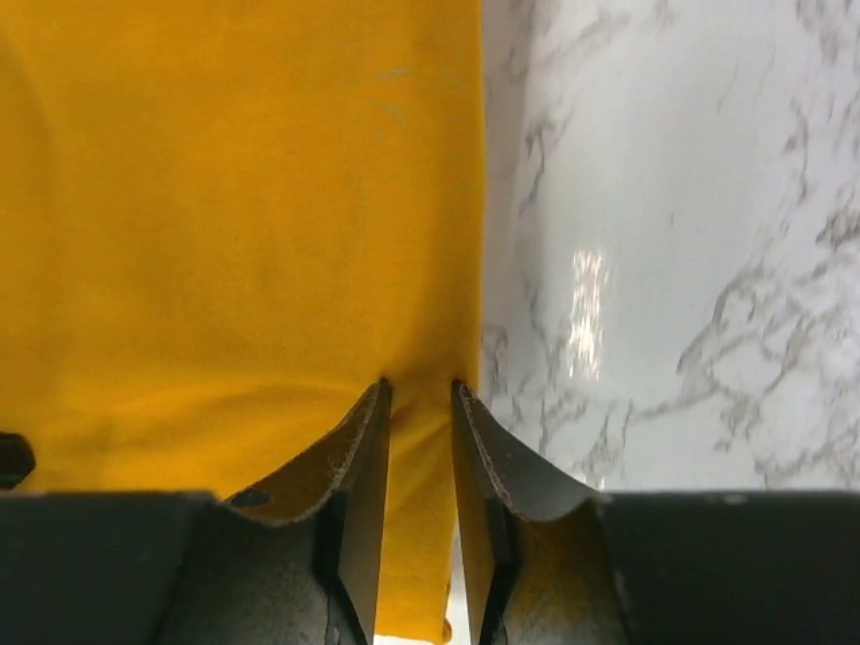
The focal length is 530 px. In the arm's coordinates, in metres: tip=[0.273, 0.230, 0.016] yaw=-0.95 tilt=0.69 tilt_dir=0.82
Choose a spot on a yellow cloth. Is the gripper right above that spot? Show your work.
Yellow cloth: pixel (243, 180)
Where the gripper would land: (420, 396)
Error right in the picture: about -0.048 m
Error up in the picture: about 0.060 m
Picture right, in the arm's axes = (cos(yaw), sin(yaw)) = (cos(-0.95), sin(-0.95)) = (0.582, -0.813)
Picture up, in the arm's axes = (-sin(yaw), cos(yaw)) = (0.813, 0.582)
Move = error right * picture right + error up * picture up = -0.048 * (0.582, -0.813) + 0.060 * (0.813, 0.582) = (0.021, 0.074) m
New position = tip + move = (0.273, 0.230) + (0.021, 0.074) = (0.294, 0.304) m
Length of the move = sqrt(0.021^2 + 0.074^2) = 0.077 m
Lined up (within 0.02 m)? 0.077 >= 0.02, so no
